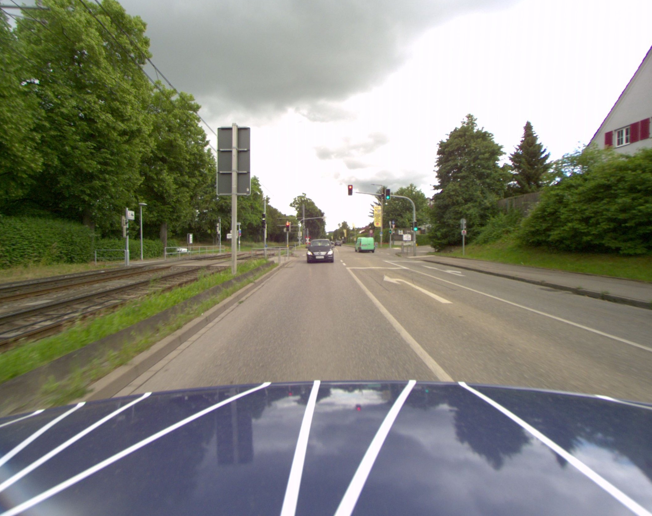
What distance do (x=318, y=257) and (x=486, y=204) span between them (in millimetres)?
14082

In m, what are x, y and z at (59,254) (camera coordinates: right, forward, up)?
(-13.35, 13.66, 0.21)

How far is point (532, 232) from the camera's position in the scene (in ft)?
47.0

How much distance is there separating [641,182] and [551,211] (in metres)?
3.48

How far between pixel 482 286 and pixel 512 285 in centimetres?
150

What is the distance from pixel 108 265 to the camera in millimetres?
16737

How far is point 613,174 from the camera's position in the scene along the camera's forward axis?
1057cm

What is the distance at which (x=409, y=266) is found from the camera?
17035mm

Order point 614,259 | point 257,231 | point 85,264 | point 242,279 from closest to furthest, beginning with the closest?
point 242,279
point 614,259
point 85,264
point 257,231

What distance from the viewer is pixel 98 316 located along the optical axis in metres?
6.62

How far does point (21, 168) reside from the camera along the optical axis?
428 inches

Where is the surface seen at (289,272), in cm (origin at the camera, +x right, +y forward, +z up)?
(-187, 1414, -67)

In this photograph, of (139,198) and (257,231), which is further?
(257,231)

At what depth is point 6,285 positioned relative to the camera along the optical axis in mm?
9573

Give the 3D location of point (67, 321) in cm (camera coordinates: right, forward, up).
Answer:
(-566, 608, -136)

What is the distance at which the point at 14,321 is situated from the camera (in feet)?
18.1

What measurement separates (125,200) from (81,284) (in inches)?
335

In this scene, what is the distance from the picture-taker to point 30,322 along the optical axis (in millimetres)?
5827

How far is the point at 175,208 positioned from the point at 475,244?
83.4 ft

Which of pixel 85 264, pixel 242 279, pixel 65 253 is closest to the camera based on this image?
pixel 242 279

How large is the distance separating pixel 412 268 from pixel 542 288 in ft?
23.1

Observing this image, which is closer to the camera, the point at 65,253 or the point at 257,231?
the point at 65,253

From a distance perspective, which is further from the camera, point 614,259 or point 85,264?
point 85,264
